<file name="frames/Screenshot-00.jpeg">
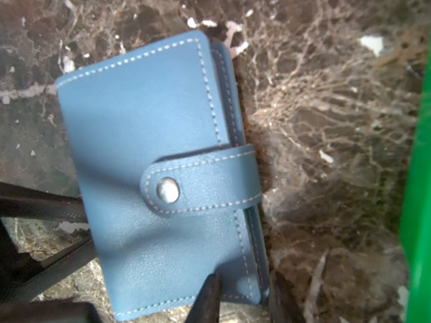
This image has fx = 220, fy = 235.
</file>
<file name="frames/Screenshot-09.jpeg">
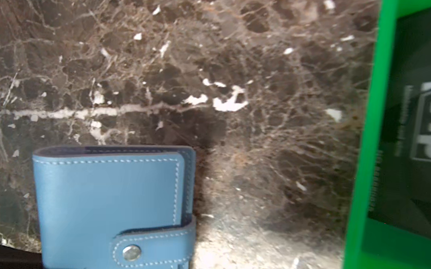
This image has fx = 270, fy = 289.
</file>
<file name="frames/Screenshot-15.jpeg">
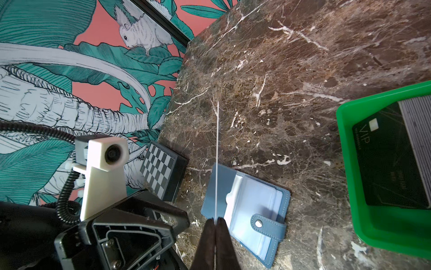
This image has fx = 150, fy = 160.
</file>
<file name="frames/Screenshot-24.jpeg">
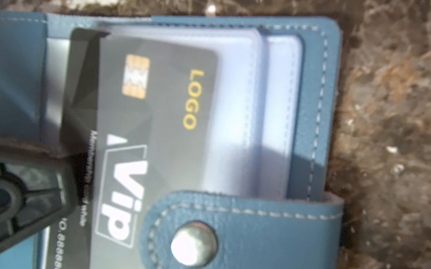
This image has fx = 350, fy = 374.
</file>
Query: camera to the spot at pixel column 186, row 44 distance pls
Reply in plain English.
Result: Around 10.0 cm.
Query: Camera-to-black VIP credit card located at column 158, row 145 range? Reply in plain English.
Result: Close to 10.3 cm.
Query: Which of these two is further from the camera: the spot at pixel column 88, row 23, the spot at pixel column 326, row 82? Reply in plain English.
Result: It would be the spot at pixel column 88, row 23.
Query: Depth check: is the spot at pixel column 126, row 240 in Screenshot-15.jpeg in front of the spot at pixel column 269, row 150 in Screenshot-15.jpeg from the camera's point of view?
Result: yep
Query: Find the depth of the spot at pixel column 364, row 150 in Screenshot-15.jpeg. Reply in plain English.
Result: Roughly 16.6 cm from the viewpoint.
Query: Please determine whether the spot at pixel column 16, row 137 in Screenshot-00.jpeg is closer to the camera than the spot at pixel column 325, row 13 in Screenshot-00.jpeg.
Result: nope
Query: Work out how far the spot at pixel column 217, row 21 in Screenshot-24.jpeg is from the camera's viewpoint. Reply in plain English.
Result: Roughly 10.1 cm.
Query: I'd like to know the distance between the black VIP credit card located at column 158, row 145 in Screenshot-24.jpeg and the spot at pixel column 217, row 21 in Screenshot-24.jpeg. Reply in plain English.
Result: About 3.7 cm.
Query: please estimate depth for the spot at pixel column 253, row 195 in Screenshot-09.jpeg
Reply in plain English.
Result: Maybe 15.9 cm.
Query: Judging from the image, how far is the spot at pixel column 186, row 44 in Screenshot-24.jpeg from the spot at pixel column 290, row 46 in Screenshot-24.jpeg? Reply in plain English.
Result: The distance is about 2.9 cm.
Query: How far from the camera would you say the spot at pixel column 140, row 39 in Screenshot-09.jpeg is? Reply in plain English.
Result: It's 18.5 cm away.
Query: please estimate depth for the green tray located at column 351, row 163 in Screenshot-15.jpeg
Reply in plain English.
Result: The green tray located at column 351, row 163 in Screenshot-15.jpeg sits about 14.9 cm away.
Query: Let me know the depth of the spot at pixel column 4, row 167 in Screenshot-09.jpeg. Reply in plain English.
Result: Around 22.1 cm.
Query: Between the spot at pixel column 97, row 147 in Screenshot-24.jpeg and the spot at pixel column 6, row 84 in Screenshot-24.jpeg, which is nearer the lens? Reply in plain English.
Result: I'd say the spot at pixel column 97, row 147 in Screenshot-24.jpeg.
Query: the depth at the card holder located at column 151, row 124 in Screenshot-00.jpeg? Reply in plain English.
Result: 9.2 cm.
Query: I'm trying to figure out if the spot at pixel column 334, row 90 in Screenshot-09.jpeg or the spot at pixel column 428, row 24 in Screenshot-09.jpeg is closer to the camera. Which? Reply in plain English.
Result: Looks like the spot at pixel column 428, row 24 in Screenshot-09.jpeg.
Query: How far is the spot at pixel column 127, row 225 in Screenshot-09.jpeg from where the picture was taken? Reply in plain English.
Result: I'd estimate 13.6 cm.
